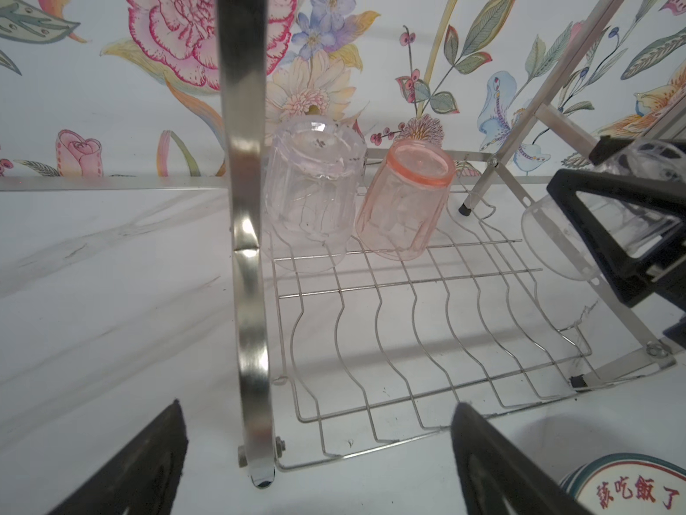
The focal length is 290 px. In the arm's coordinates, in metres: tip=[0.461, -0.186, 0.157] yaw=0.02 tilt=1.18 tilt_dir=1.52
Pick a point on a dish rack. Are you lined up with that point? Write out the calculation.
Dish rack: at (380, 341)
Where the gripper would land if lowered vertically: (278, 478)
Offset right in the image ≈ 0.088 m
Offset up in the image ≈ 0.100 m
Image right, in the arm's axes = (cos(yaw), sin(yaw)) = (cos(0.02), sin(0.02)) = (1.000, 0.020)
Image up, in the arm's axes = (-sin(yaw), cos(yaw)) = (-0.020, 1.000)
Move = offset right × image right + offset up × image up = 0.088 × (1.000, 0.020) + 0.100 × (-0.020, 1.000) = (0.086, 0.102) m
New position = tip + move = (0.461, -0.186) + (0.086, 0.102) = (0.547, -0.084) m
Distance to move = √(0.086² + 0.102²) = 0.133 m
Lined up (within 0.02 m)? 0.133 ≥ 0.02, so no
